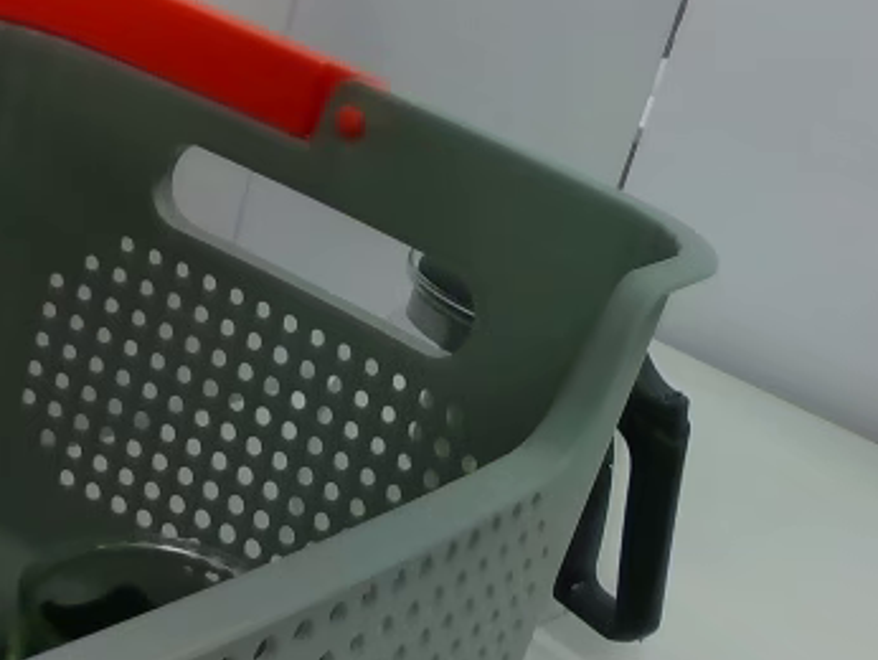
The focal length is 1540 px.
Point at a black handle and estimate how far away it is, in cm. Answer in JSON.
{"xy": [655, 427], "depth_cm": 53.1}
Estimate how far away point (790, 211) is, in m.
0.95
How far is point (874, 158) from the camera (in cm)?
92.0
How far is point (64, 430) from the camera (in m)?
0.49
